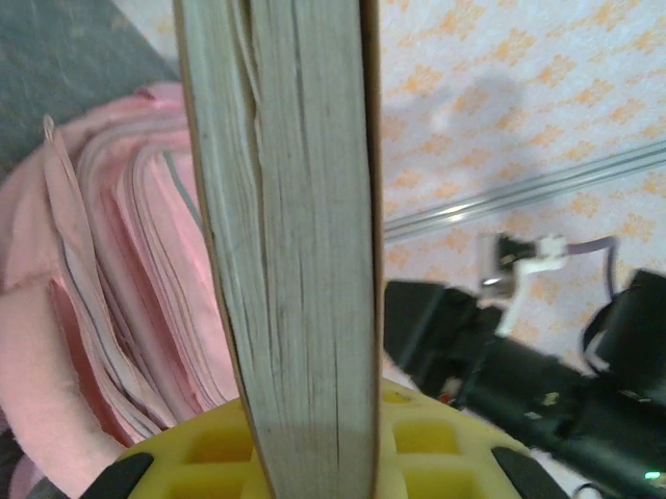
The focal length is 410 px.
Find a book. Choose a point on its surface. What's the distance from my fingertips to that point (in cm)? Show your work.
Where the fingertips would meet: pixel (333, 401), depth ≈ 9.4 cm
Book: pixel (281, 73), depth ≈ 4.3 cm
Ahead = object depth - fingertip depth = 4.3 - 9.4 = -5.1 cm
Right of the fingertips ≈ -0.6 cm
Down from the fingertips ≈ -5.3 cm
Straight-line distance = √(ahead² + right² + down²) = √((-5.1)² + (-0.6)² + (-5.3)²) = 7.4 cm
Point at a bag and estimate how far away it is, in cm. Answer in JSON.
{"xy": [114, 352], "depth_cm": 21.6}
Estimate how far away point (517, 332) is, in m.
0.728
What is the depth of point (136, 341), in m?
0.259
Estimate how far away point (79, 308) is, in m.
0.213
